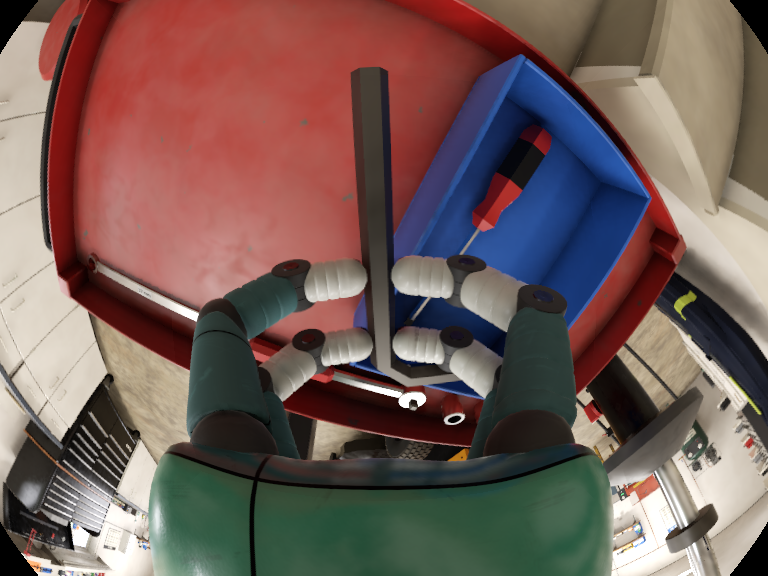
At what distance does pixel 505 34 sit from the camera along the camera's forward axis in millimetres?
111

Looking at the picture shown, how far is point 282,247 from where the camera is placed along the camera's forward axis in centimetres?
22.4

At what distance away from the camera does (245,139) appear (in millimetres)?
175

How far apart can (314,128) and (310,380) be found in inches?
10.63

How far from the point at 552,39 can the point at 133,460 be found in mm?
4381

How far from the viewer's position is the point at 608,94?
200 mm

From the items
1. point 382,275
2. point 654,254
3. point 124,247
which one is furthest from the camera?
point 654,254

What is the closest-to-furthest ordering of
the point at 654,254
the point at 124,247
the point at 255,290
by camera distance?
1. the point at 255,290
2. the point at 124,247
3. the point at 654,254

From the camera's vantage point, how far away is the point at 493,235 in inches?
8.68

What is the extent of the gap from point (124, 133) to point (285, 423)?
31.0cm

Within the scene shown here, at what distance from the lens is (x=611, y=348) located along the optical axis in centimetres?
26.9

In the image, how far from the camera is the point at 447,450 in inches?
51.21

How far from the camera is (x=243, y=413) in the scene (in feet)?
0.152

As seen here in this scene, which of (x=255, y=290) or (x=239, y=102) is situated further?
(x=239, y=102)

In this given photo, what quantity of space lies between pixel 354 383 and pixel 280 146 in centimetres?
24.9

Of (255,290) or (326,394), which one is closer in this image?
(255,290)

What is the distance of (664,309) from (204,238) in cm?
111.0

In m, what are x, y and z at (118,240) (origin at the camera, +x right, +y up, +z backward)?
(-0.308, 0.055, -0.203)

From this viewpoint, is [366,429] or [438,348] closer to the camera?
[438,348]

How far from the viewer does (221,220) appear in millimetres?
207

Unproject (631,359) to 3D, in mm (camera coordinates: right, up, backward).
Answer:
(2129, -615, -1584)

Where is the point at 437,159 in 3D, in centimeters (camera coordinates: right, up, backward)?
(3.9, 9.4, -18.1)

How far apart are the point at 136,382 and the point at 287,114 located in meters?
2.573
